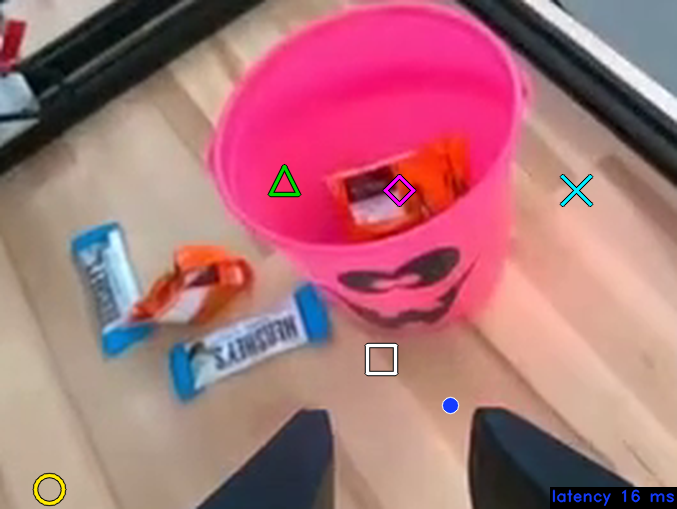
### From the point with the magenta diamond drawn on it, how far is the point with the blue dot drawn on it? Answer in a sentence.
It's about 122 mm.

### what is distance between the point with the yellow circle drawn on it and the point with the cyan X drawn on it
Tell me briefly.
Close to 342 mm.

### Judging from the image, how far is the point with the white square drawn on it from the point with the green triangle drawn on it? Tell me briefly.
About 110 mm.

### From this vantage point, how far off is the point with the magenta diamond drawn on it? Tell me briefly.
Around 466 mm.

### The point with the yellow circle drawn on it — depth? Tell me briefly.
Close to 463 mm.

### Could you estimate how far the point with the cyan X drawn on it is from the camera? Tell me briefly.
Approximately 472 mm.

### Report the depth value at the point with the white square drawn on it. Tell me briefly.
Around 449 mm.

